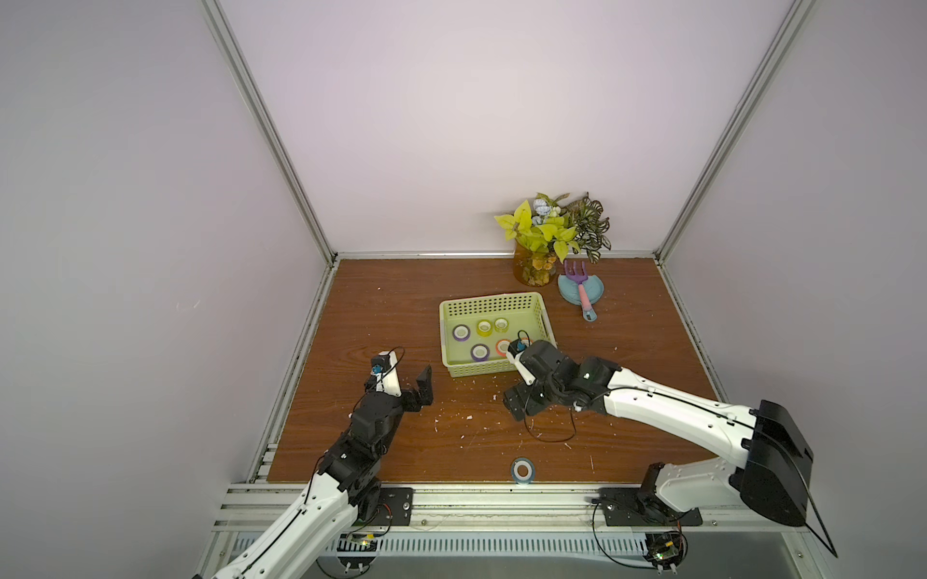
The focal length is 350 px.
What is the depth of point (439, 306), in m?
0.994
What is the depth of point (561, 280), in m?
1.155
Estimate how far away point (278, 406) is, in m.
0.952
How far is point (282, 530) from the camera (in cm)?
50.4
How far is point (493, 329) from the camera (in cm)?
103.5
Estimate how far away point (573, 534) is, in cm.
72.4
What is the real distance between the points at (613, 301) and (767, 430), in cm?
66.2
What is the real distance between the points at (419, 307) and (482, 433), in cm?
43.3
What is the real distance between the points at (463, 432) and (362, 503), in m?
0.280
